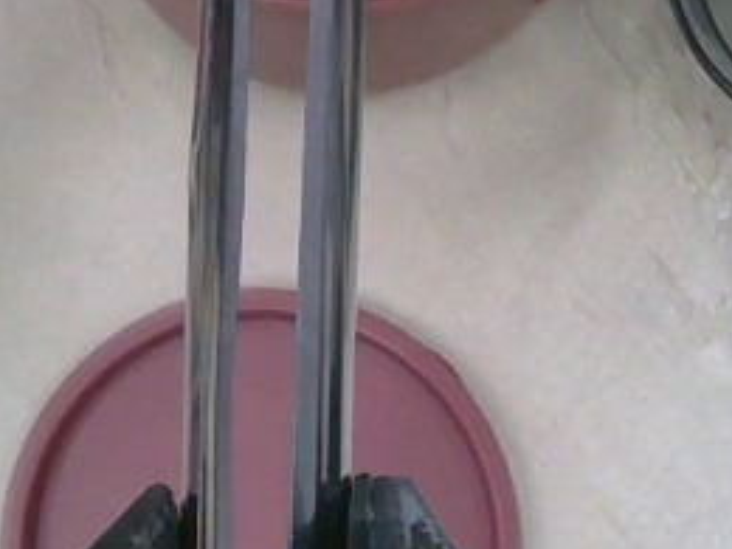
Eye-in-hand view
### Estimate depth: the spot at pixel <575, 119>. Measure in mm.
approximately 371 millimeters

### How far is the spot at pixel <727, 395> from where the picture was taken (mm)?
approximately 359 millimeters

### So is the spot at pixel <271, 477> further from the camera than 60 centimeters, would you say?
nope

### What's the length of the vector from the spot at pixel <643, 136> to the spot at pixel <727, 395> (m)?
approximately 0.081 meters

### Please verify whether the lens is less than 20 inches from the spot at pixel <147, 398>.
yep

